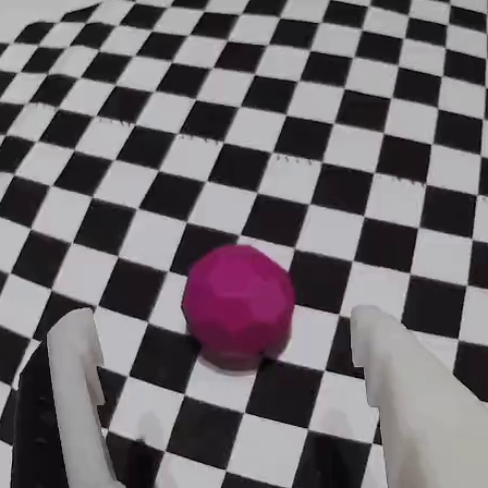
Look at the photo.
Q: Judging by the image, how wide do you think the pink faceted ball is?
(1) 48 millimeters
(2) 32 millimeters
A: (2) 32 millimeters
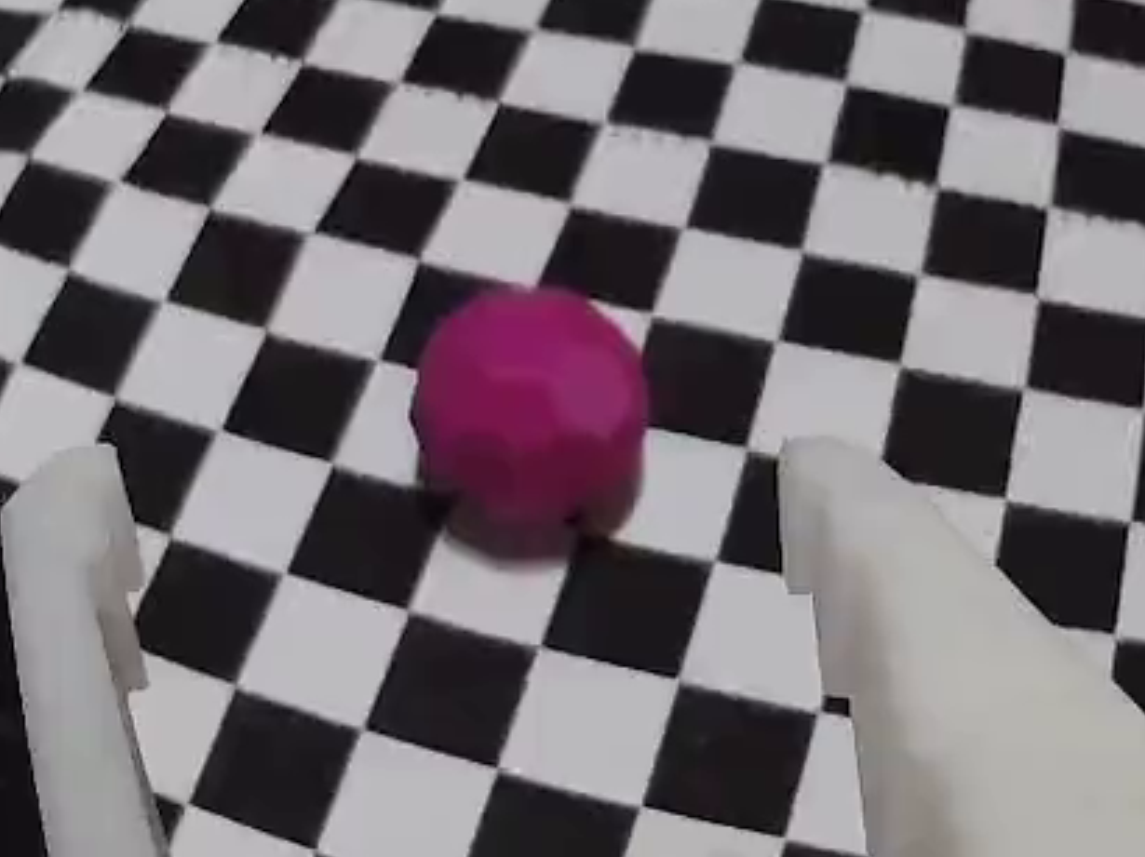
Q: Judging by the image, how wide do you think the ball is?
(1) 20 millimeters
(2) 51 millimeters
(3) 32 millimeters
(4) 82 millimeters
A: (3) 32 millimeters
